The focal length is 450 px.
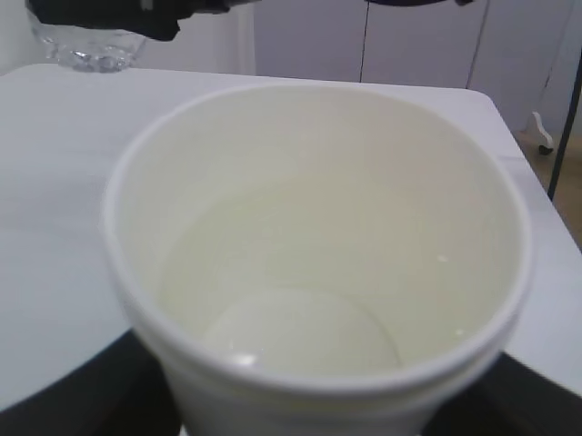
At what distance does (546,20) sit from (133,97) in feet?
5.08

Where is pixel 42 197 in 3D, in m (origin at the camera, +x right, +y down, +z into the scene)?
(-0.183, -0.004, 0.333)

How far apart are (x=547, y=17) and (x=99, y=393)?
1831mm

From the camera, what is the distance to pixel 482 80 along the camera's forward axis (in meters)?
1.64

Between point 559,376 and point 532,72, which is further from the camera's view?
point 532,72

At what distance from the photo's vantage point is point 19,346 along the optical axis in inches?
8.76

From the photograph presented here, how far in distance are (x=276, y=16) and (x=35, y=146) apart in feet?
4.08

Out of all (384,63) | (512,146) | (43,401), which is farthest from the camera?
(384,63)

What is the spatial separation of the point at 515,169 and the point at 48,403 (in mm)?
389

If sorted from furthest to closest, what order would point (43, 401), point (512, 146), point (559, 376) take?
point (512, 146)
point (559, 376)
point (43, 401)

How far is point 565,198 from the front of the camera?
4.803ft

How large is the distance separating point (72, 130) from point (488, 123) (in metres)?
0.41

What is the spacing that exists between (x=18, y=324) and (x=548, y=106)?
188.8cm

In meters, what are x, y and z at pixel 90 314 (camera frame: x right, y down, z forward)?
(-0.107, 0.059, 0.240)

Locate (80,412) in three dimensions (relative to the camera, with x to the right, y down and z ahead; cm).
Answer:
(-3.0, 3.0, 6.4)

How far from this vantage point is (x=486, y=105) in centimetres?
49.5

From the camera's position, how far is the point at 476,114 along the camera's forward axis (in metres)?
0.47

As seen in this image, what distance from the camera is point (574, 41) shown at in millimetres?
1569

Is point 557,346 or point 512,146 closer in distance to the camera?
point 557,346

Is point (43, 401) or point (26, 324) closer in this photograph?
point (43, 401)

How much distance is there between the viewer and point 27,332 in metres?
0.23

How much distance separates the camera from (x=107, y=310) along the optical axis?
0.795ft

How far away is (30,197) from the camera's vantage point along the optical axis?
332 mm
